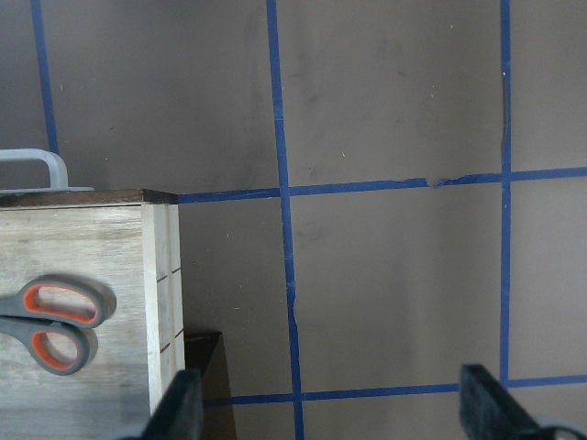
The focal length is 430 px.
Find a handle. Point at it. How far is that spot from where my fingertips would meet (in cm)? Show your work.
Where the fingertips would meet: pixel (327, 374), depth ≈ 16.0 cm
Handle: pixel (38, 335), depth ≈ 35.2 cm
Forward = object depth - fingertip depth = 35.2 - 16.0 = 19.2 cm
Right of the fingertips ≈ -22.5 cm
Down from the fingertips ≈ 3.6 cm
Straight-line distance = √(forward² + right² + down²) = √(19.2² + (-22.5)² + 3.6²) = 29.8 cm
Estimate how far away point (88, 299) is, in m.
0.36
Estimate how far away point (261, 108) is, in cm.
45.0
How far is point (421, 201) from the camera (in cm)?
46.3
